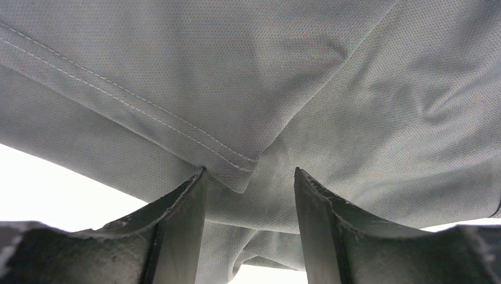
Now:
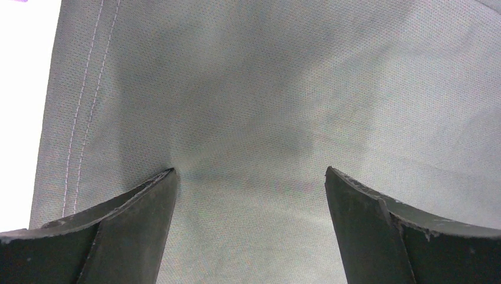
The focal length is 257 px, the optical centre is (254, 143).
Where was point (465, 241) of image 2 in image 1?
on the gripper
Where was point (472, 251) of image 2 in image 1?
on the gripper
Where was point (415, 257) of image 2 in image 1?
on the gripper
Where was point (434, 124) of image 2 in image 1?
out of view
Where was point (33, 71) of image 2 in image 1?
out of view
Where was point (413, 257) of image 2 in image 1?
on the gripper
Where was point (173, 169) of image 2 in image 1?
on the gripper
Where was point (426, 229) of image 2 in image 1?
on the gripper
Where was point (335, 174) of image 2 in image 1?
on the gripper
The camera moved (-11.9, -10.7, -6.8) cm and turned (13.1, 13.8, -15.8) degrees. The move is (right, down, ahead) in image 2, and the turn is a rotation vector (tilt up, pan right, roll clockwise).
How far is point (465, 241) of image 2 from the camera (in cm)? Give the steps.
In image 1: it moves with the camera, so can't triangulate
Depth ≈ 5.1 cm
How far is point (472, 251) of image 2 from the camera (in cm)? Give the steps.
In image 1: it moves with the camera, so can't triangulate
Depth ≈ 5.0 cm
